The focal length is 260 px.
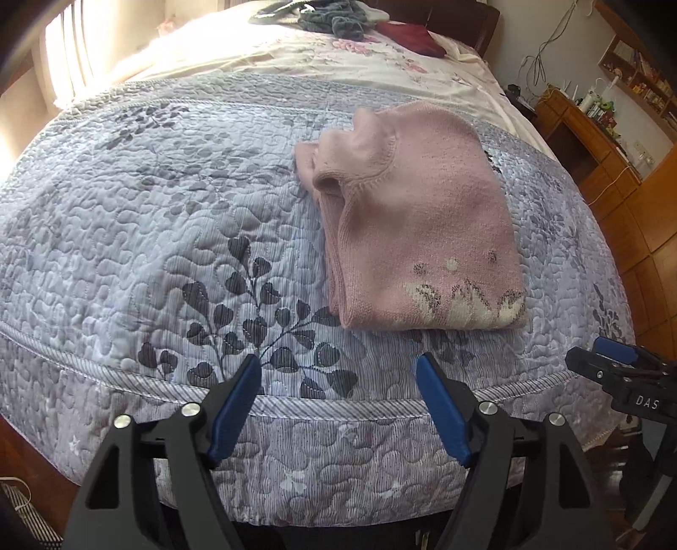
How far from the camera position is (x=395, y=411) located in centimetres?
20.6

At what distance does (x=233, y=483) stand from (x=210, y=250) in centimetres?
21.1

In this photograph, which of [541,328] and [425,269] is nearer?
[425,269]

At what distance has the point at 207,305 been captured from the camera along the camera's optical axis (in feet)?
0.68

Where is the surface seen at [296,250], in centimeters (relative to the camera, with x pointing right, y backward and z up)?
(-4.3, -26.1, 3.9)

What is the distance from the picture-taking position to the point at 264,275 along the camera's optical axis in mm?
237

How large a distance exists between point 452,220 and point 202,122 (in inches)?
16.61

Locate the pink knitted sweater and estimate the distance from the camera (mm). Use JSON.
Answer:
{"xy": [419, 224], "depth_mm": 237}

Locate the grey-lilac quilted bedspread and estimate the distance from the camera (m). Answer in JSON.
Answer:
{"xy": [148, 212], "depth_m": 0.232}

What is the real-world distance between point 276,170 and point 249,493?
0.35m

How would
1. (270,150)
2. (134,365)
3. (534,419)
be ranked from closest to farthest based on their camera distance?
1. (134,365)
2. (534,419)
3. (270,150)

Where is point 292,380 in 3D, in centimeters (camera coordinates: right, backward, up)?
(-3.8, -20.3, -7.6)

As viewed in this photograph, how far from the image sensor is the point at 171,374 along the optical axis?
17.7cm

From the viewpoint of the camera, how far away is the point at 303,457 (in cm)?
17.4

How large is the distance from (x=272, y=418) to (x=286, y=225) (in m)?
0.19

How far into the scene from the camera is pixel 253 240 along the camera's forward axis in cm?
25.1

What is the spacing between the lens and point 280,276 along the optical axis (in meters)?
0.24

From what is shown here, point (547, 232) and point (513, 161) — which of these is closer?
point (547, 232)

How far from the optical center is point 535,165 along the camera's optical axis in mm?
464
